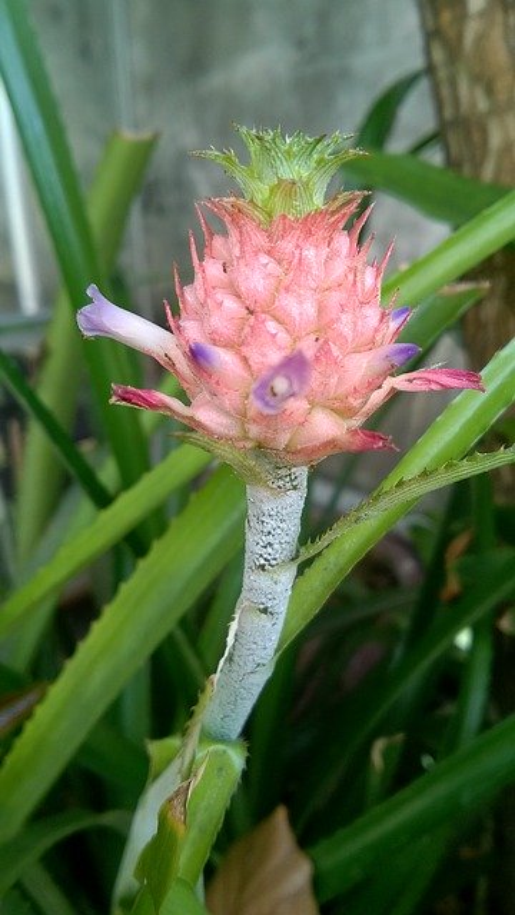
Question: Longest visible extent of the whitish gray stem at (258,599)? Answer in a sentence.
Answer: From one end to the other, the whitish gray stem at (258,599) is roughly 4.6 cm.

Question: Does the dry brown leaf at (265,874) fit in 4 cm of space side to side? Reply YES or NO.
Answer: YES

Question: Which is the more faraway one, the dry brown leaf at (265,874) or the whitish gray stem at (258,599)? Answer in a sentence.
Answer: In terms of distance to the camera, between the dry brown leaf at (265,874) and the whitish gray stem at (258,599) the larger belongs to the dry brown leaf.

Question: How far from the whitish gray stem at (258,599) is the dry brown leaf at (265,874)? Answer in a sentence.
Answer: Measured point to point, the dry brown leaf at (265,874) and the whitish gray stem at (258,599) are 10.6 cm apart.

